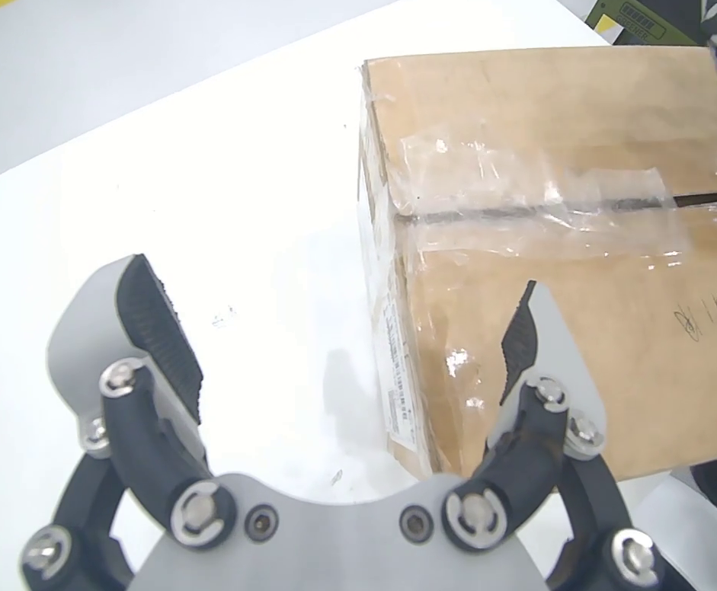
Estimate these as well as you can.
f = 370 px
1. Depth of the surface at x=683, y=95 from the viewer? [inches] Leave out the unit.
8.4
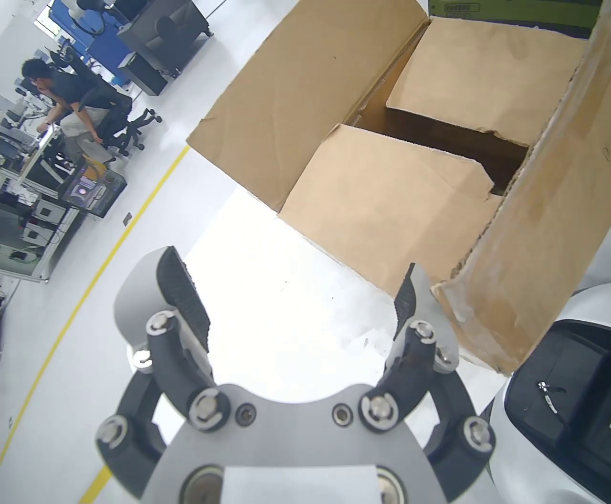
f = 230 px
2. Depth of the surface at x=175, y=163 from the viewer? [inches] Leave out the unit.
79.7
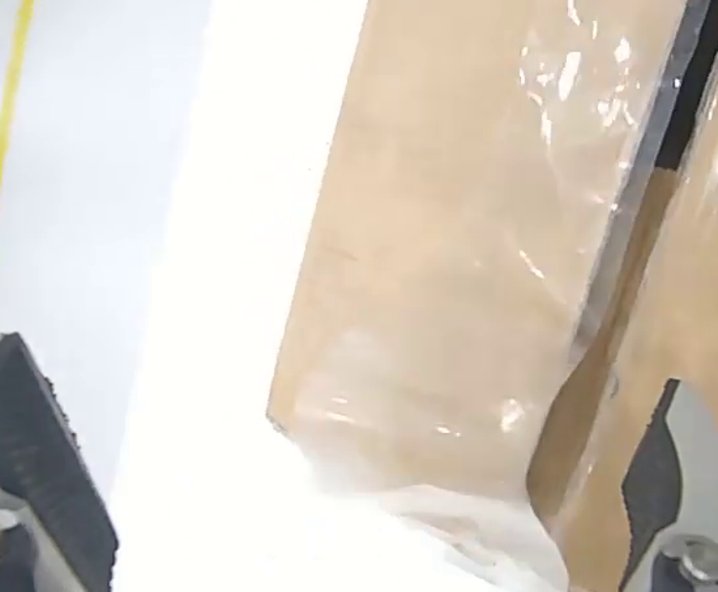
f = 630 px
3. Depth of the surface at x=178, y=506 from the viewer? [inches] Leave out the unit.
20.5
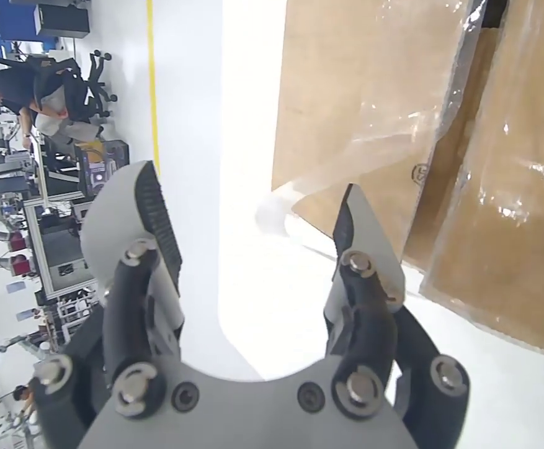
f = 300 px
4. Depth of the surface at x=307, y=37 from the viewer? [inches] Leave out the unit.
6.8
